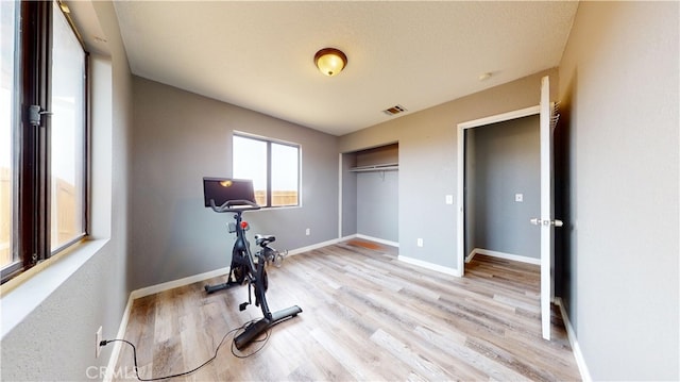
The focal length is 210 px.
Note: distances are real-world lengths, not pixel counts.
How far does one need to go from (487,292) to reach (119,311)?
11.2ft

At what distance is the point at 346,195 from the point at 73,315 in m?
4.06

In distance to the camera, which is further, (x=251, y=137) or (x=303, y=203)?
(x=303, y=203)

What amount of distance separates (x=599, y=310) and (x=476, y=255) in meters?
2.73

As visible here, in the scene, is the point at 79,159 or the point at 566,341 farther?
the point at 566,341

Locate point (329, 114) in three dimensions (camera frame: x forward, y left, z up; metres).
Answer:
(3.24, 0.16, 1.20)

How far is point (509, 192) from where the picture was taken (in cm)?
341

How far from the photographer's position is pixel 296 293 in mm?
2311

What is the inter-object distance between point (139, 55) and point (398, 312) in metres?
3.38

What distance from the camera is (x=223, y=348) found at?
4.97 feet

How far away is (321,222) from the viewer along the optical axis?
13.5 ft

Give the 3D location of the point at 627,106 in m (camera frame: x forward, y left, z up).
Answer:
(0.86, -1.20, 0.35)

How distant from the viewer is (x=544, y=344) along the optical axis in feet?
5.03

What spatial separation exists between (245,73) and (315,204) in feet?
7.98

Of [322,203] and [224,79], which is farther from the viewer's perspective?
[322,203]

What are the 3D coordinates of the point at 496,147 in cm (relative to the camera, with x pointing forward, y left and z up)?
(349, -265, 74)

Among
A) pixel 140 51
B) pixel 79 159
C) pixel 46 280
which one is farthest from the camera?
pixel 140 51

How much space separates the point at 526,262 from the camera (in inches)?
127

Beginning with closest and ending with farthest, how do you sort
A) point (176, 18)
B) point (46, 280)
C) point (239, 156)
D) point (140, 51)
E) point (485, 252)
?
point (46, 280) < point (176, 18) < point (140, 51) < point (239, 156) < point (485, 252)

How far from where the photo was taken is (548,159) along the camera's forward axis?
1521 millimetres

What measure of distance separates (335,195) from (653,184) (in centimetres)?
388

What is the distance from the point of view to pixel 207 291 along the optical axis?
7.51ft

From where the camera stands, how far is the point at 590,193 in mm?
1229
